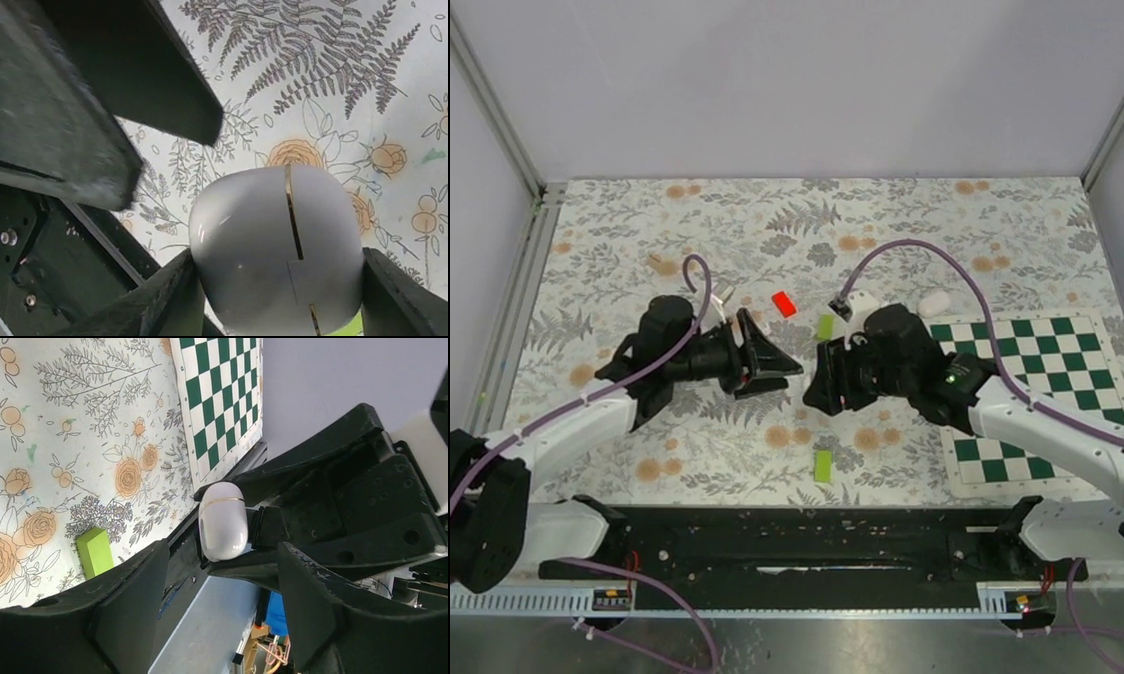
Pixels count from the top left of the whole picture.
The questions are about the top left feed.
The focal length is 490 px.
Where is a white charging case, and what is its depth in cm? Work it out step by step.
Location: (278, 253)
Opposite edges: (197, 267), (360, 241)
Size in pixels = √((360 - 197)² + (267 - 241)²) = 165 px
True size ≈ 4.2 cm
Depth = focal length × true size / size in pixels = 490 × 4.2 / 165 = 12.5 cm
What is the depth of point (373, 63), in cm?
26.5
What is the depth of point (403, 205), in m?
0.261
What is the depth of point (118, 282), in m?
0.357
